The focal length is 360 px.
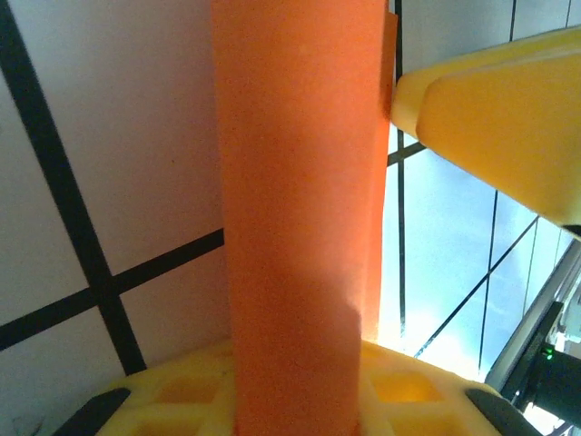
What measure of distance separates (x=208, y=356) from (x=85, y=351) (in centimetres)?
2.4

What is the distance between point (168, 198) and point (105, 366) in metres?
0.034

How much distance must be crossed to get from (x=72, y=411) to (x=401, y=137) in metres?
0.116

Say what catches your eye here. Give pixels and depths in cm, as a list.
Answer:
- paper (295, 200): 4.7 cm

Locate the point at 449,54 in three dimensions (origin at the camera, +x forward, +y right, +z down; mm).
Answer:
(134, 60, -62)

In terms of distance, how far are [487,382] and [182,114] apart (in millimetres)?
308

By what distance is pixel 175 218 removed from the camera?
0.072 metres

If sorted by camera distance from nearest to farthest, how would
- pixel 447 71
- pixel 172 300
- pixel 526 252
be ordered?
pixel 172 300 → pixel 447 71 → pixel 526 252

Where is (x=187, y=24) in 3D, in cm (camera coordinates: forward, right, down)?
(6.5, -1.9, -3.6)

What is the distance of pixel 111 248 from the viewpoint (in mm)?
64

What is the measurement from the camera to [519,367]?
1.109 feet

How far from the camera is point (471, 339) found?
0.738 feet

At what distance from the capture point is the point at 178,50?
2.57 inches

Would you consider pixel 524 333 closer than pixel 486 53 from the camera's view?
No

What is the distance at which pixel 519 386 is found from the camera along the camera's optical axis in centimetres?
33.9

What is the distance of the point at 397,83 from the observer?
0.373ft

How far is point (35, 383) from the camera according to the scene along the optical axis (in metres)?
0.060

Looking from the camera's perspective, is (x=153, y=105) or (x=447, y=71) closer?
(x=153, y=105)
